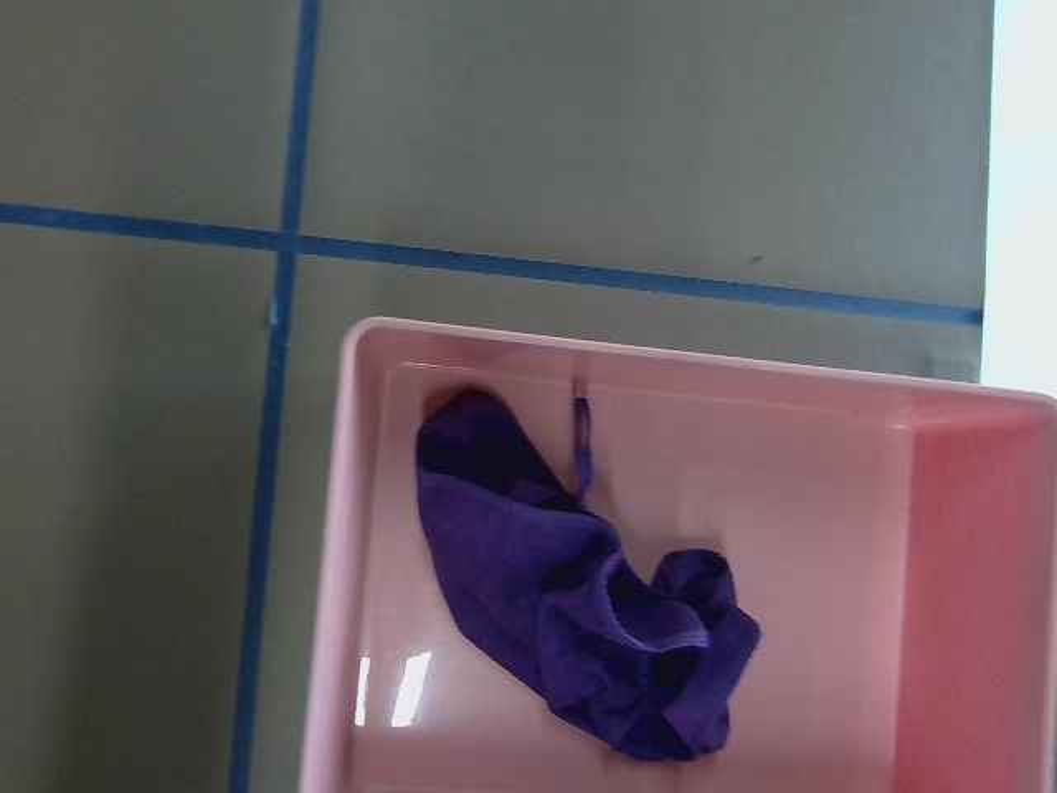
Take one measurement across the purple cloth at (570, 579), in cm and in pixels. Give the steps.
Actual span ≈ 20.4 cm
Opposite edges: (417, 454), (728, 709)
Span in pixels = √((728 − 417)² + (709 − 454)²) = 402 px
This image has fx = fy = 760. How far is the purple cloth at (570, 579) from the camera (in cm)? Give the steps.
Distance from the camera = focal length × actual span / span in pixels = 760 × 20.4 / 402 = 38.6 cm
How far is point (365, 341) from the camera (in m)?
0.328
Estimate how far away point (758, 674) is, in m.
0.427
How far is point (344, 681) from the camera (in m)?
0.371
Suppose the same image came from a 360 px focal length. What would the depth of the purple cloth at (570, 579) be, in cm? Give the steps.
Distance from the camera = focal length × actual span / span in pixels = 360 × 20.4 / 402 = 18.3 cm
